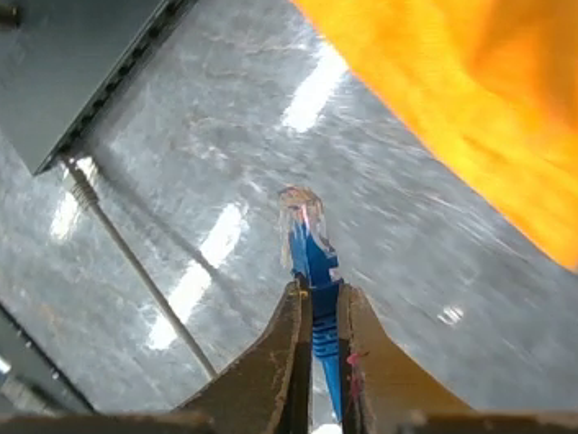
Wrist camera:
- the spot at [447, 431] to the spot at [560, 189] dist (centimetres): 22.3
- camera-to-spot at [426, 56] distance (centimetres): 24.5
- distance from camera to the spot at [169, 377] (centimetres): 41.8
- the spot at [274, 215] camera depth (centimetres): 32.5
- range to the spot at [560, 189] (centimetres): 23.4
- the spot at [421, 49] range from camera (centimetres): 24.5
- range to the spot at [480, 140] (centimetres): 24.7
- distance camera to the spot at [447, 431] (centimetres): 3.3
